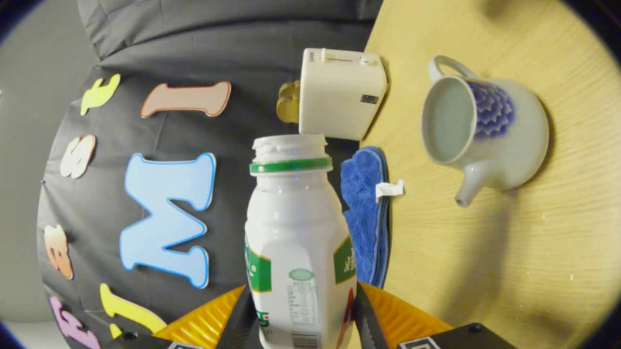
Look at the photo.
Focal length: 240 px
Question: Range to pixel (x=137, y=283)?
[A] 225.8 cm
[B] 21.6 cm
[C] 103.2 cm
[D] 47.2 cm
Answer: [D]

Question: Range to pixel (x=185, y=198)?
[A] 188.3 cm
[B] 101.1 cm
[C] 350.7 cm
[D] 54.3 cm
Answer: [D]

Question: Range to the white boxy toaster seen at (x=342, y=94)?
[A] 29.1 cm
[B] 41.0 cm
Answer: [B]

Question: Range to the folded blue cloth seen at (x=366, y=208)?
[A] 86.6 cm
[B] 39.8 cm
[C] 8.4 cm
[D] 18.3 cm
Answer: [B]

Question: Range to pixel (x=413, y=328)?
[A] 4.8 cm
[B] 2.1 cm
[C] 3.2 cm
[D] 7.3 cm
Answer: [D]

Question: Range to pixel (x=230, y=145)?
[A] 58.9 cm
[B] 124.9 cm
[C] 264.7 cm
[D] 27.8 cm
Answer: [A]

